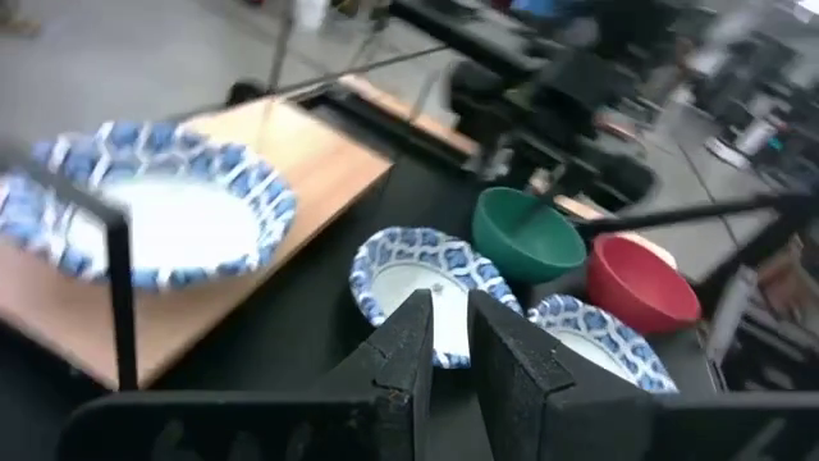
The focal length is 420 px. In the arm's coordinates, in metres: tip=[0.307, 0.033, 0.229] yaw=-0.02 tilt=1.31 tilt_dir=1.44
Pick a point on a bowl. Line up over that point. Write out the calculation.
Bowl: pixel (161, 210)
Where the gripper would land: below the image
Gap right in the image ~ -0.161 m
Gap up in the image ~ 0.214 m
Image right, in the arm's axes = (cos(yaw), sin(yaw)) = (cos(-0.02), sin(-0.02)) = (1.000, -0.020)
Image up, in the arm's axes = (-sin(yaw), cos(yaw)) = (0.020, 1.000)
Move = gap right * image right + gap up * image up = -0.161 * (1.000, -0.020) + 0.214 * (0.020, 1.000) = (-0.157, 0.217) m
Goal = tip + move = (0.307, 0.033) + (-0.157, 0.217) = (0.150, 0.250) m
Distance to move = sqrt((-0.157)**2 + 0.217**2) = 0.268 m
Already lined up (within 0.02 m)? 0.268 >= 0.02, so no
